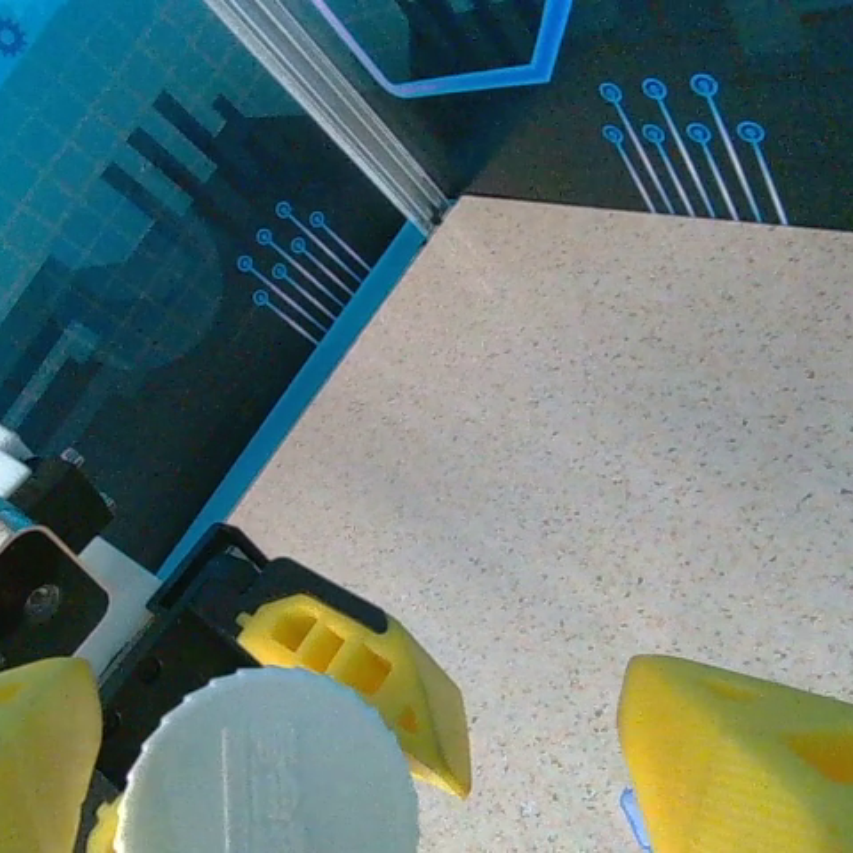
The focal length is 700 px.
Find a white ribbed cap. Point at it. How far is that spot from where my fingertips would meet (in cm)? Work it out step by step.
Where the fingertips would meet: at (357, 692), depth ≈ 9.3 cm
White ribbed cap: at (271, 763), depth ≈ 9.6 cm
Ahead = object depth - fingertip depth = 9.6 - 9.3 = 0.3 cm
Right of the fingertips ≈ -1.2 cm
Down from the fingertips ≈ 1.1 cm
Distance = √(ahead² + right² + down²) = √(0.3² + (-1.2)² + 1.1²) = 1.7 cm
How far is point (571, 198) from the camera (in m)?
0.641
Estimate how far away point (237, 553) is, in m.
0.210
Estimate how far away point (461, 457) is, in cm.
58.3
